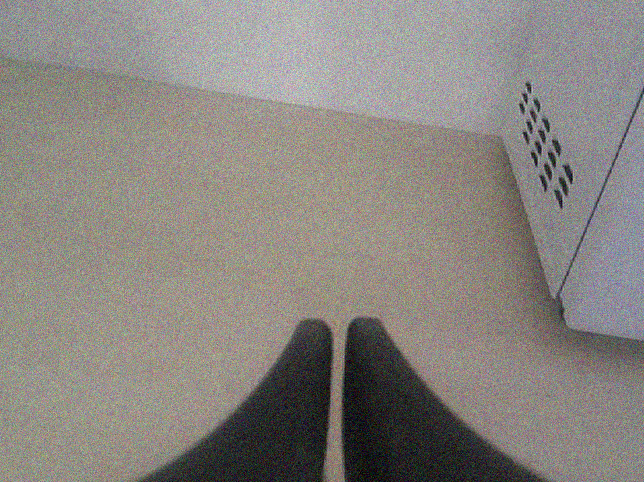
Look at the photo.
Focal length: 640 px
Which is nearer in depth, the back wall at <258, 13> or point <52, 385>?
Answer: Point <52, 385>, it seems.
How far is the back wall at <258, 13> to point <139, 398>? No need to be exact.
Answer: About 41 cm.
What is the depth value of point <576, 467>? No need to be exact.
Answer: Looks like 33 cm.
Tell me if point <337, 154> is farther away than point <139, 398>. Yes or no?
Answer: Yes.
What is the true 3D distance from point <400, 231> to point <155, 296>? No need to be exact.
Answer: Just about 19 cm.
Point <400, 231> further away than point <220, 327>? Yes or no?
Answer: Yes.
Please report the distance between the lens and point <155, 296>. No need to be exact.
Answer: I'd say 41 cm.
